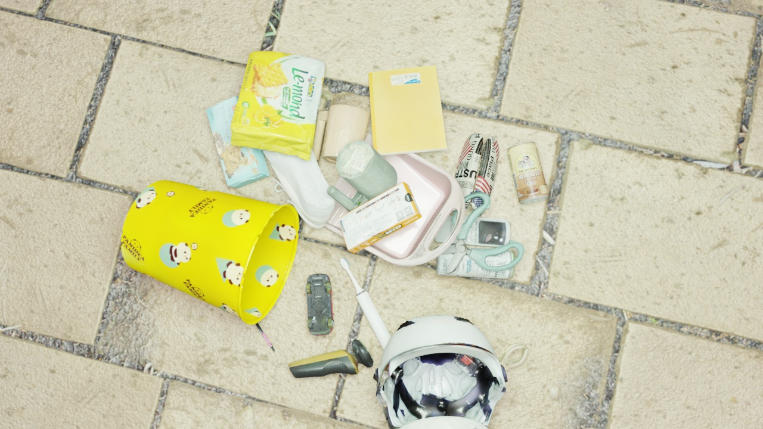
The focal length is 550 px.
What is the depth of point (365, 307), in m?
1.071
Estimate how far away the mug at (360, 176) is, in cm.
103.4
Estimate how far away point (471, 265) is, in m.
1.039
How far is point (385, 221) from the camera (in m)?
1.018
